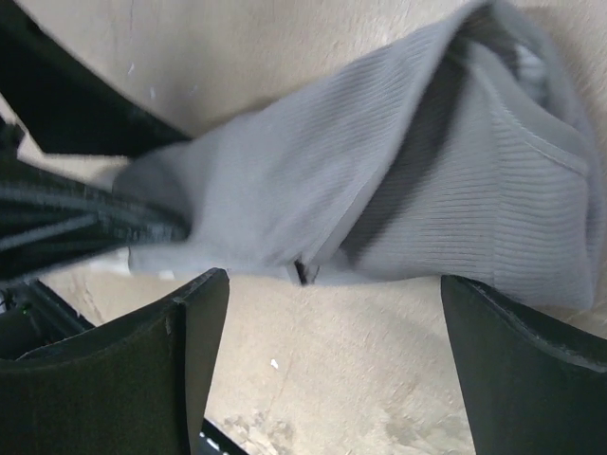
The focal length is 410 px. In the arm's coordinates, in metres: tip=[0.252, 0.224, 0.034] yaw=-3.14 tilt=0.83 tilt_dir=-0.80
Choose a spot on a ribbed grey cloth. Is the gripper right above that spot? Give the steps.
Ribbed grey cloth: at (413, 171)
Where the gripper would land: (358, 263)
Gap right in the picture: about 0.019 m
Gap up in the picture: about 0.038 m
Picture right, in the arm's axes = (cos(yaw), sin(yaw)) = (cos(-3.14), sin(-3.14)) = (-1.000, -0.002)
Picture up, in the arm's axes = (-sin(yaw), cos(yaw)) = (0.002, -1.000)
Move = gap right * picture right + gap up * picture up = 0.019 * (-1.000, -0.002) + 0.038 * (0.002, -1.000) = (-0.019, -0.038) m
New position = tip + move = (0.252, 0.224) + (-0.019, -0.038) = (0.233, 0.186) m
Distance to move = sqrt((-0.019)^2 + (-0.038)^2) = 0.042 m
Lined up (within 0.02 m)? 0.042 >= 0.02, so no
